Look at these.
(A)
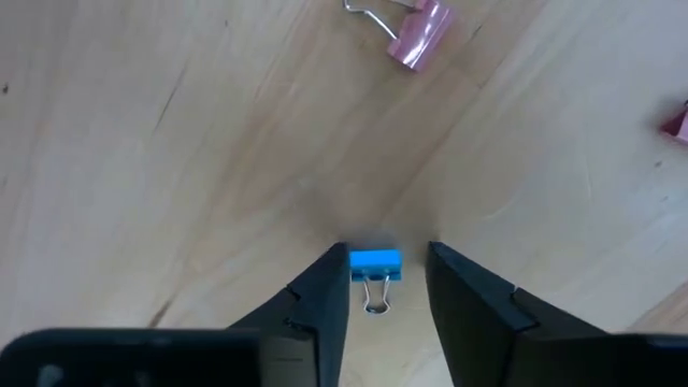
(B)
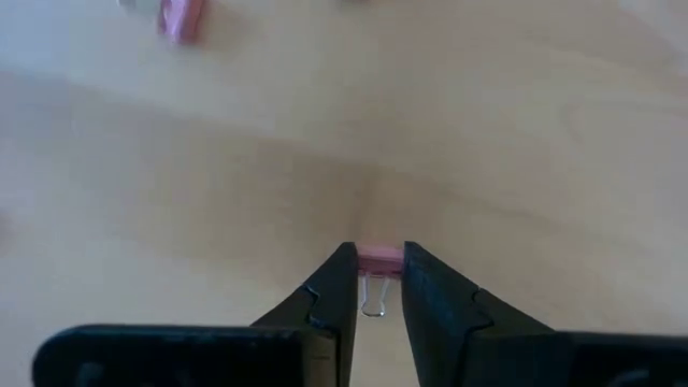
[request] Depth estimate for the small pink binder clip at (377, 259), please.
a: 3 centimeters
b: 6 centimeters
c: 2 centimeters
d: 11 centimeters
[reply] d
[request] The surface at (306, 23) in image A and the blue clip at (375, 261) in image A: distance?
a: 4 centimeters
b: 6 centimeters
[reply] b
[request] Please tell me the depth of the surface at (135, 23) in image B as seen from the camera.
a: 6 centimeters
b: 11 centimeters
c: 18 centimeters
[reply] b
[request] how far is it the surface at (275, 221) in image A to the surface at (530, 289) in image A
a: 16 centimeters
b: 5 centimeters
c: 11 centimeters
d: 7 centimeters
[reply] d
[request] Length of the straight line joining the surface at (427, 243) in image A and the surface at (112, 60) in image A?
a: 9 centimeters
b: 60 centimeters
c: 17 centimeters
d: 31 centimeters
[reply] a
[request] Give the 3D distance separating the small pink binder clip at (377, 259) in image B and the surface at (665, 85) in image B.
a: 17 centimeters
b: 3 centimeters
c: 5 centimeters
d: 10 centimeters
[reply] d
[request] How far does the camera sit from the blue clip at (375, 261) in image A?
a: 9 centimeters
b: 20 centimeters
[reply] a
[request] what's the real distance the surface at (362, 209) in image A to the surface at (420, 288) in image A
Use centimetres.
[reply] 3 centimeters
